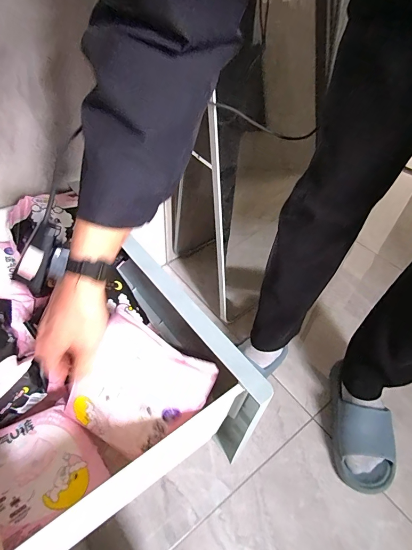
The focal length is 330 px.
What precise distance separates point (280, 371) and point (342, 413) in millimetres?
160

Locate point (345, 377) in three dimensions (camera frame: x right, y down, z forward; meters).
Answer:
(0.306, 0.226, 0.761)

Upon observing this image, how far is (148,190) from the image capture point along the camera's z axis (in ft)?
1.128

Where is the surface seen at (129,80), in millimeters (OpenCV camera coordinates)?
(-73, -184, 303)

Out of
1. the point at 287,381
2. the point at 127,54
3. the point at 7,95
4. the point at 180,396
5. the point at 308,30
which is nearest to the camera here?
the point at 127,54

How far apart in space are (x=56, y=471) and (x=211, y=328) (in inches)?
10.39

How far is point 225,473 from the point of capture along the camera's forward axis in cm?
68.4

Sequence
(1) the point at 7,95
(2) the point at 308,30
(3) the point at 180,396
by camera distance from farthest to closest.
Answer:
(2) the point at 308,30
(1) the point at 7,95
(3) the point at 180,396

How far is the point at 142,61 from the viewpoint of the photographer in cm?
29.7

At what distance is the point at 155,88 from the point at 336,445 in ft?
2.423

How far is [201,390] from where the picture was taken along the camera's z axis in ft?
1.281

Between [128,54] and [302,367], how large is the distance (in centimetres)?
76.8

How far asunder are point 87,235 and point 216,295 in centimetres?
66.2

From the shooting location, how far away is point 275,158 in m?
1.560

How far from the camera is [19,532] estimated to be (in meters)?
0.358

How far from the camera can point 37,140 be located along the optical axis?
58.5cm

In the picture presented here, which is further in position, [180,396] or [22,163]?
[22,163]

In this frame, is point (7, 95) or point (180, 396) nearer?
point (180, 396)

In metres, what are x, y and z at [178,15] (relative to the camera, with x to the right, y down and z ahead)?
(-0.023, -0.207, 0.256)

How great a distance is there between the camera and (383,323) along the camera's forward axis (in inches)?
25.69

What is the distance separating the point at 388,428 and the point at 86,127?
799 millimetres

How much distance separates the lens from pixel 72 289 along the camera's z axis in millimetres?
336

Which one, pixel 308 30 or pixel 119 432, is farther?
pixel 308 30
